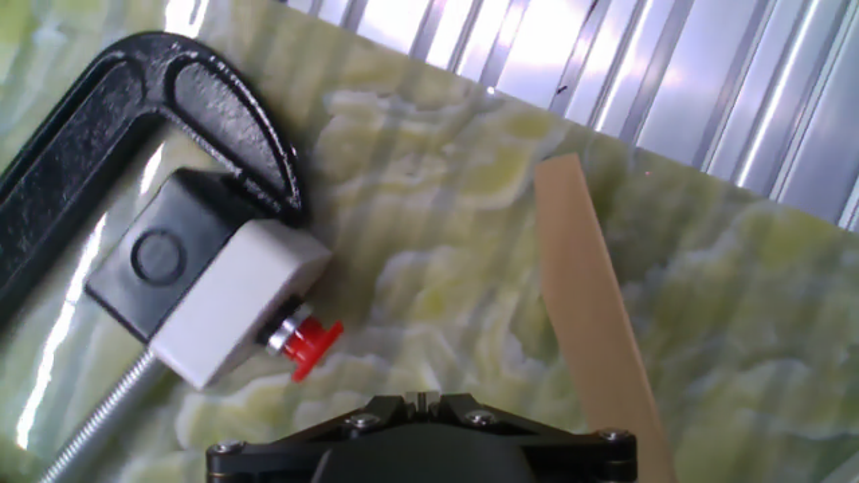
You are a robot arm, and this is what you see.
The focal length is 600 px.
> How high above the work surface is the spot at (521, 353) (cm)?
Approx. 0 centimeters.
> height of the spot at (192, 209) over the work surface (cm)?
Approx. 7 centimeters.
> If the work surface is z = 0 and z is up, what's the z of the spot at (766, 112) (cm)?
Approx. 0 centimeters.
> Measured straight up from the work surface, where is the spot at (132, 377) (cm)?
Approx. 2 centimeters.
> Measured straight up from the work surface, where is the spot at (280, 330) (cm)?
Approx. 5 centimeters.
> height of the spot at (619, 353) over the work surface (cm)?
Approx. 8 centimeters.
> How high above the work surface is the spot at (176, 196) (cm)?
Approx. 7 centimeters.
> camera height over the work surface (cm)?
Approx. 32 centimeters.
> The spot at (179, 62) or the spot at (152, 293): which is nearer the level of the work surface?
The spot at (179, 62).
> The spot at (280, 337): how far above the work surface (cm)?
Approx. 5 centimeters.
